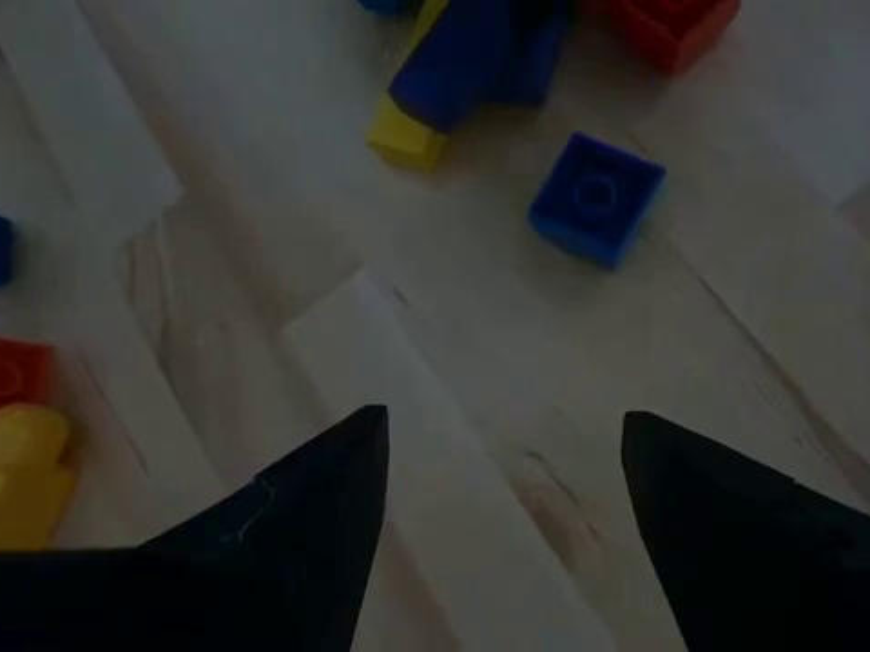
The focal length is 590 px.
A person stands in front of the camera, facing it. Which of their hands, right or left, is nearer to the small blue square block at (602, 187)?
left
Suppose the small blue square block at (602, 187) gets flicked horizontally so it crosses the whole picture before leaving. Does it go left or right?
left
